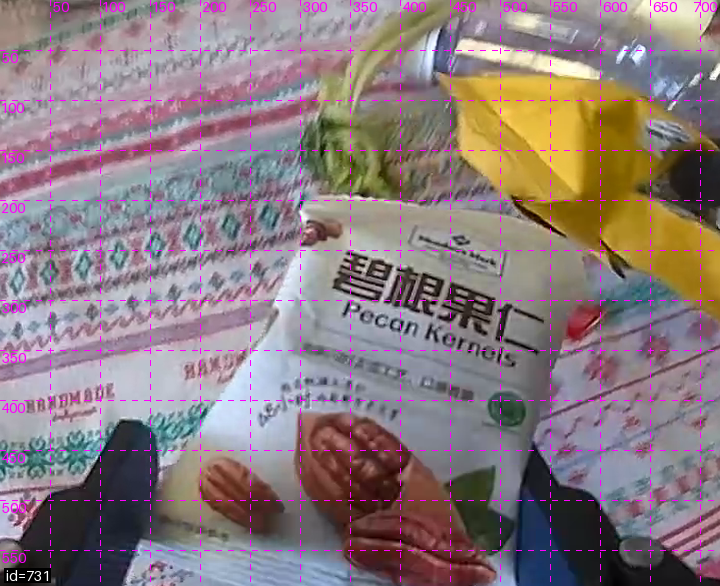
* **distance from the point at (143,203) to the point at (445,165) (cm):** 14.4
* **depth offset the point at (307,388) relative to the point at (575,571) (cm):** 3.1
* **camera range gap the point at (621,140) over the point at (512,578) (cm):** 7.1
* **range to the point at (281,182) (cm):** 28.2
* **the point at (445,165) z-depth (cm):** 28.5
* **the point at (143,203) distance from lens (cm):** 27.7
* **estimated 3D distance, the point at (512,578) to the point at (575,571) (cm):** 2.2
